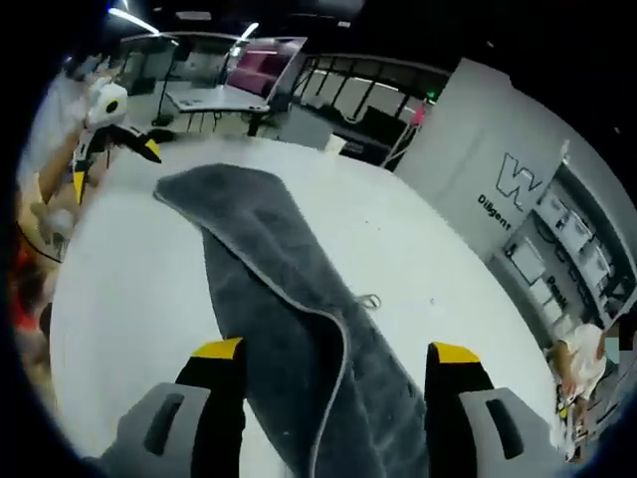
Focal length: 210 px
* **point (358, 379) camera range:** 19.7 cm.
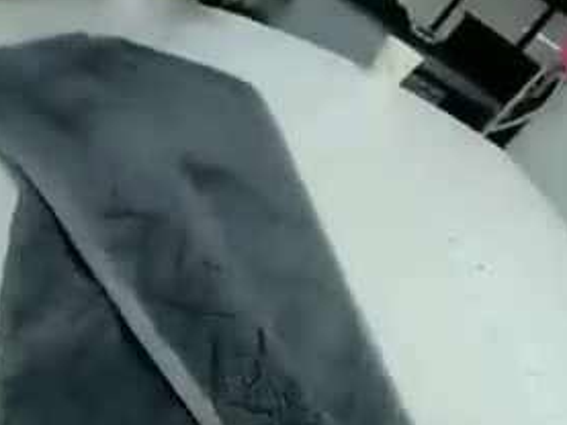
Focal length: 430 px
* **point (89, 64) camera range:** 30.0 cm.
